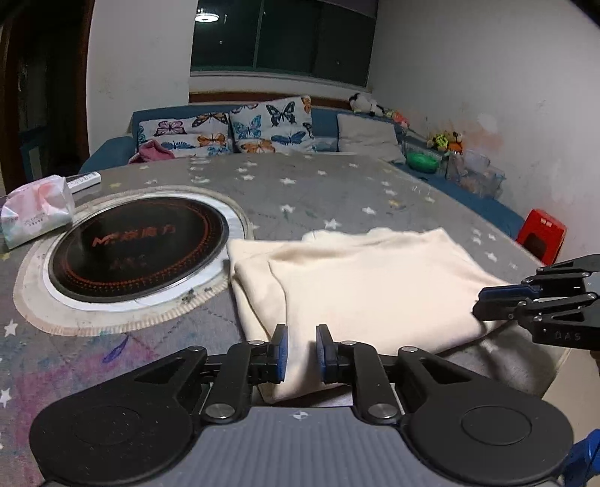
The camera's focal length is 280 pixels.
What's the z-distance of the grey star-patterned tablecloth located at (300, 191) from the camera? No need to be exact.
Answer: 448mm.
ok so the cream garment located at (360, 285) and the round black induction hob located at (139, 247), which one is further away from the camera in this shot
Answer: The round black induction hob.
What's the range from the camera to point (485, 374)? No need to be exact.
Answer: 183mm.
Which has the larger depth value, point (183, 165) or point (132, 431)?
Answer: Point (183, 165).
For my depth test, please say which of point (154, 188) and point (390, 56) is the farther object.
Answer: Point (390, 56).
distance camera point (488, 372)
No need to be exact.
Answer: 185mm.
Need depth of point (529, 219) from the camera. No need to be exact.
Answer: 1317mm.
